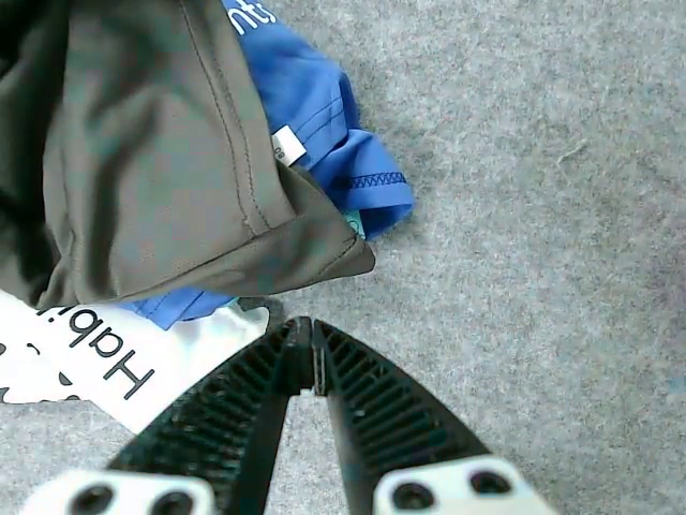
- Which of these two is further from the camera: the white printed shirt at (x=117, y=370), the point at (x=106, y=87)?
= white printed shirt at (x=117, y=370)
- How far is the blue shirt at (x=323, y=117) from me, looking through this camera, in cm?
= 21.3
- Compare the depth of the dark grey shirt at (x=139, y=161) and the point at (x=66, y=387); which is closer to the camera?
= dark grey shirt at (x=139, y=161)
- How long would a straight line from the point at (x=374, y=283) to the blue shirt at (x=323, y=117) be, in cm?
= 10.3
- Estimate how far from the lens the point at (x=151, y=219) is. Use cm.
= 19.4
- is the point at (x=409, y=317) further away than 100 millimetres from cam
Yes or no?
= yes
